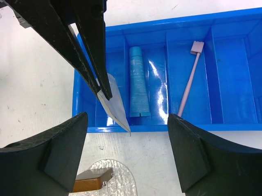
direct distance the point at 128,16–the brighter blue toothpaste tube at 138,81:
187 mm
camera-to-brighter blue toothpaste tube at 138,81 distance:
328 mm
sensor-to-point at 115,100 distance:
161 mm
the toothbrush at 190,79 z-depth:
326 mm
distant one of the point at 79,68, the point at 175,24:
the point at 175,24
